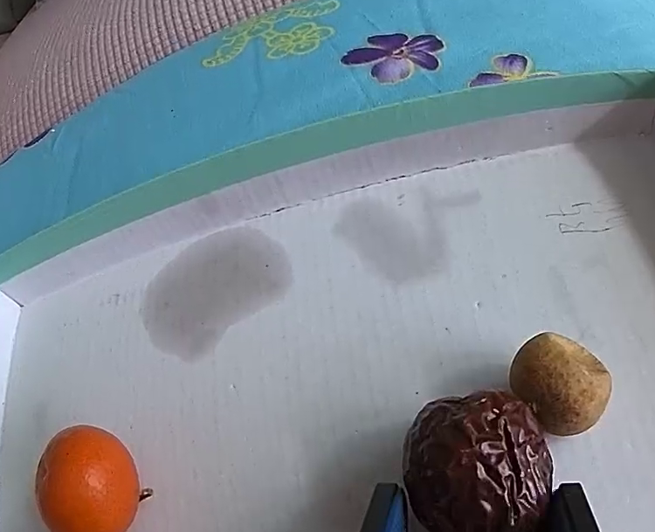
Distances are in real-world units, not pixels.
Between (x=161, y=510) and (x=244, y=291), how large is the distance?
0.253 ft

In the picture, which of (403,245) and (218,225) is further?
(218,225)

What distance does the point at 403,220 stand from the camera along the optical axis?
182 millimetres

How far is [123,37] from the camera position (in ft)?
1.235

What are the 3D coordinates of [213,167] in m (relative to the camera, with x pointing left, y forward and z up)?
(0.042, 0.188, 0.036)

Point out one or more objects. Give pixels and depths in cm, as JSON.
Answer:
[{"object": "dark brown date", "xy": [486, 500], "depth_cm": 9.8}, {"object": "tray floor", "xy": [650, 257], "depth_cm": 14.7}, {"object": "small tan fruit", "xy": [561, 383], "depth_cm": 11.3}]

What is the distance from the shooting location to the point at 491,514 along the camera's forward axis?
3.84 inches

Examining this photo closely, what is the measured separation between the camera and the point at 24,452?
178mm

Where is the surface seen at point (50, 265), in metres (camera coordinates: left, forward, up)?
(0.120, 0.209, 0.006)

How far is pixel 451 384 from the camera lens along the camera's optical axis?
0.143 meters

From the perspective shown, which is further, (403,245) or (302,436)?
(403,245)

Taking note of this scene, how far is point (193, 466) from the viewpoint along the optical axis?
153 mm

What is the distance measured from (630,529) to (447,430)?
2.27 inches

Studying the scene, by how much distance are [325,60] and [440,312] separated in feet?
0.520

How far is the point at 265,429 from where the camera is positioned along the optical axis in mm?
152

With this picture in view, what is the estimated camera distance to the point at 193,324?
7.22 inches

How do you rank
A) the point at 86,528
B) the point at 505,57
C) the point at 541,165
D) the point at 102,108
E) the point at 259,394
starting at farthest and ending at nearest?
the point at 102,108, the point at 505,57, the point at 541,165, the point at 259,394, the point at 86,528

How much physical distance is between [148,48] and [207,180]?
23.3 cm
